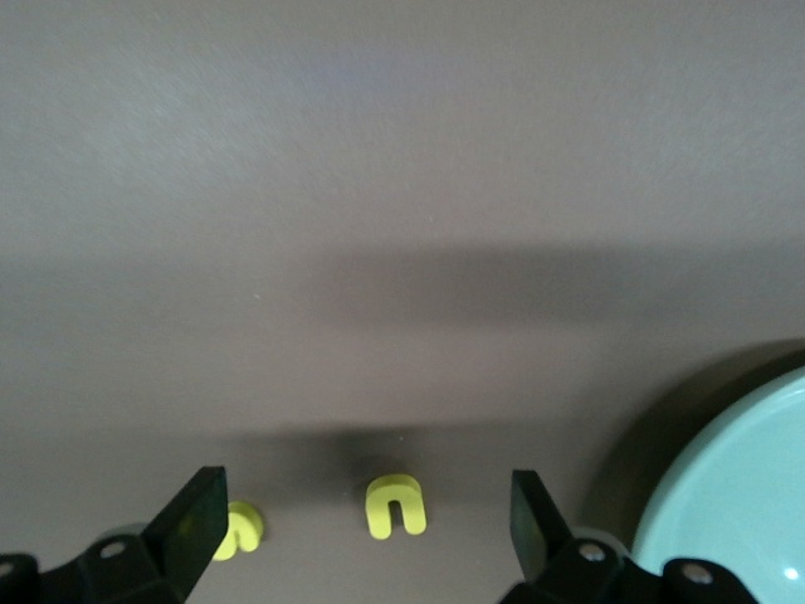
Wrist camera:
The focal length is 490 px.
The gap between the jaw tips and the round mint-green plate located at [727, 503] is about 150mm.
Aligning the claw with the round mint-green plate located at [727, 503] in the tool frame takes 144mm right and 27mm down.
